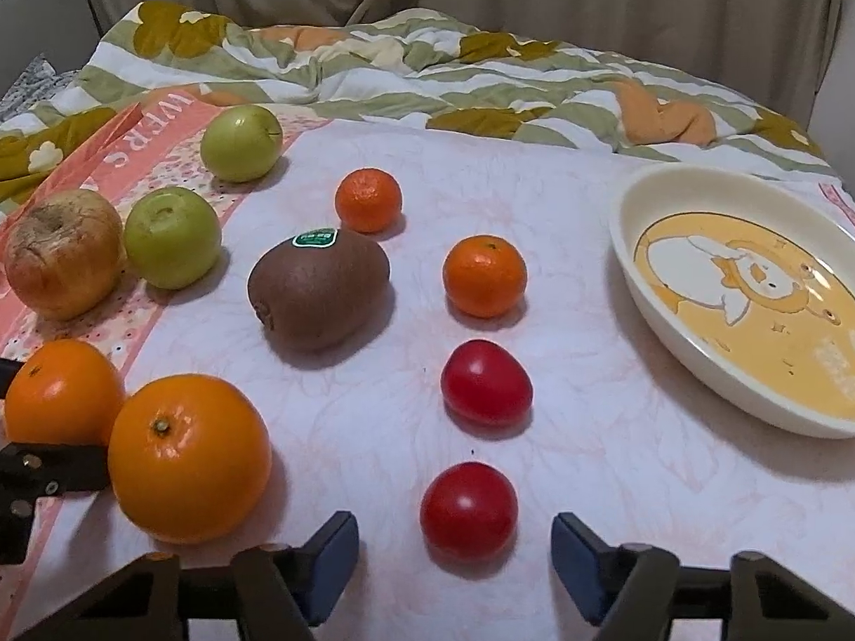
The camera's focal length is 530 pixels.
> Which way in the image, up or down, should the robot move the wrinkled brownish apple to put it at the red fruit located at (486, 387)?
down
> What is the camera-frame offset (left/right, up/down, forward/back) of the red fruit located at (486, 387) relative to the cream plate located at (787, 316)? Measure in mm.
left: 173 mm, down: 41 mm, back: 54 mm
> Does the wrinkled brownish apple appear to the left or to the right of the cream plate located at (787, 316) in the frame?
left
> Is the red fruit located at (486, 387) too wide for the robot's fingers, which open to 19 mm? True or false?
true
